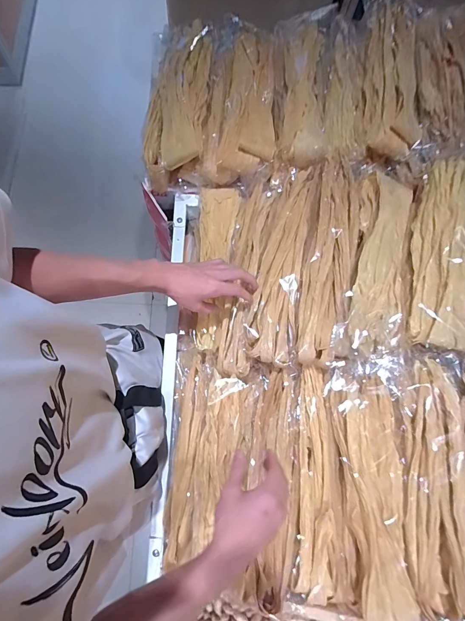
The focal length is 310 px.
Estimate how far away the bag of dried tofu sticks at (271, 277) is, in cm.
60.3
